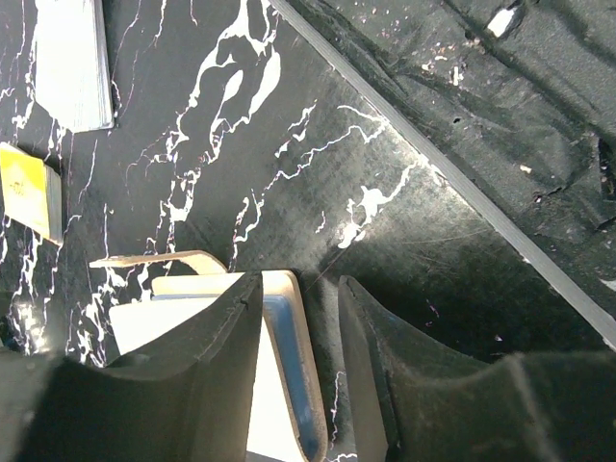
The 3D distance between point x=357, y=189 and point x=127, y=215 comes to 155 millimeters.
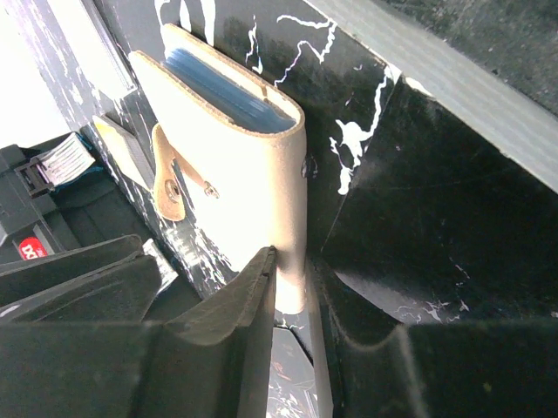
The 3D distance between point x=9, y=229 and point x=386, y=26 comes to 594 millimeters.
